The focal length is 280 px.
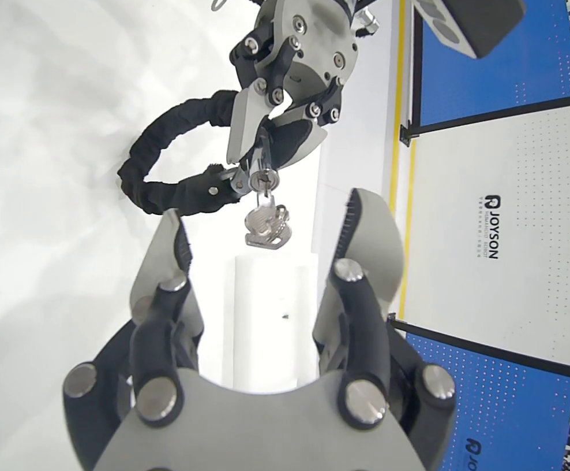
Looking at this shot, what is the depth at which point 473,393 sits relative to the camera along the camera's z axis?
1.809 meters

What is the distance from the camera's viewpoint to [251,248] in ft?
1.608

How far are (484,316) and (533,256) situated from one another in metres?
0.500

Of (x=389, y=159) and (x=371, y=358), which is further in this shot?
(x=389, y=159)

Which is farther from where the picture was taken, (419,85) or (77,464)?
(419,85)

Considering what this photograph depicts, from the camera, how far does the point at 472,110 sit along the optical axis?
1937 millimetres

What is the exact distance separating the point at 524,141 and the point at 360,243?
2.369 m

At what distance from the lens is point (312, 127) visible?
182mm

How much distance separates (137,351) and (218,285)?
1.292ft

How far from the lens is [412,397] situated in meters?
0.067

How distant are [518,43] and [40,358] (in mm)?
2797

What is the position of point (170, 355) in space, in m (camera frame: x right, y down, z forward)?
(-0.027, 0.028, 0.065)

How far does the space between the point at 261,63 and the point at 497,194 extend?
226.6 cm

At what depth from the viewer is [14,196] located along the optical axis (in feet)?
0.884

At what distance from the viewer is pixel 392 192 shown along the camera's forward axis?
7.091ft

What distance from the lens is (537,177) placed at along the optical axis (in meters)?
1.705

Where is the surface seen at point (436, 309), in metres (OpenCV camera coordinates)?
(1.129, 0.557, 2.131)

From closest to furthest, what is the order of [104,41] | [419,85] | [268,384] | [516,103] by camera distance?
[104,41] < [268,384] < [516,103] < [419,85]

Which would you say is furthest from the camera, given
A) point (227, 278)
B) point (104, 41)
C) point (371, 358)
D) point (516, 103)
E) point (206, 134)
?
point (516, 103)

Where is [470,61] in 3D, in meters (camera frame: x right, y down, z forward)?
(1.405, -1.303, 1.934)

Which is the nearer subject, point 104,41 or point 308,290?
point 104,41

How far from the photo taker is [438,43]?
211.4 centimetres

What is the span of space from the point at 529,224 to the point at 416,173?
34.16 inches
